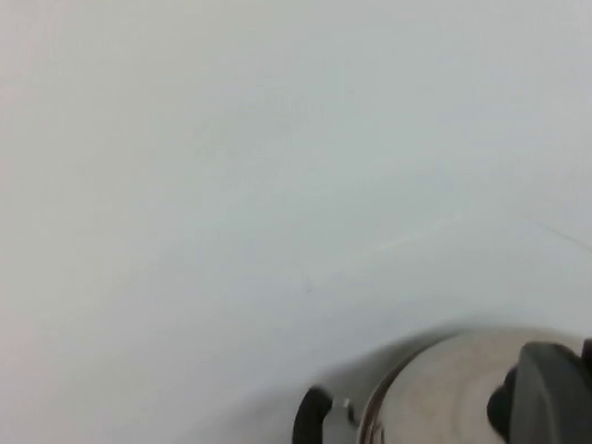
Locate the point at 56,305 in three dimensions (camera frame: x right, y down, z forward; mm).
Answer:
(-151, 53, 432)

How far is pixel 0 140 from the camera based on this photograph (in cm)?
36.7

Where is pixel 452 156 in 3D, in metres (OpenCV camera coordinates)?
(0.112, -0.047, 0.483)

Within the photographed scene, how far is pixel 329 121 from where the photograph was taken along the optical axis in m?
0.43

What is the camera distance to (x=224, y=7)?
0.37m

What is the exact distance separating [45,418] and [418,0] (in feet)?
1.23

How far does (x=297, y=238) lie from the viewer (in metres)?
0.47

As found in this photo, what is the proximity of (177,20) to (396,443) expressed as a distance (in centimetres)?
30.2

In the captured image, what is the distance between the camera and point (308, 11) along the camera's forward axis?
1.269 ft

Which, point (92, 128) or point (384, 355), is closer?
point (92, 128)

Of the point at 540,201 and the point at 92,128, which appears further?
the point at 540,201

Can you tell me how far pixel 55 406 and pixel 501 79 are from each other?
0.38 meters

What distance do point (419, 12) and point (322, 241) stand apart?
0.17m

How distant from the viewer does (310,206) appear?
0.46 metres

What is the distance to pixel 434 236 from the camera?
51.9cm

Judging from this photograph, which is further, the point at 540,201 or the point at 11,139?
the point at 540,201

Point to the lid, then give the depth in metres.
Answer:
(445,401), 0.464 metres

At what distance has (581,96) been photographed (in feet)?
1.63
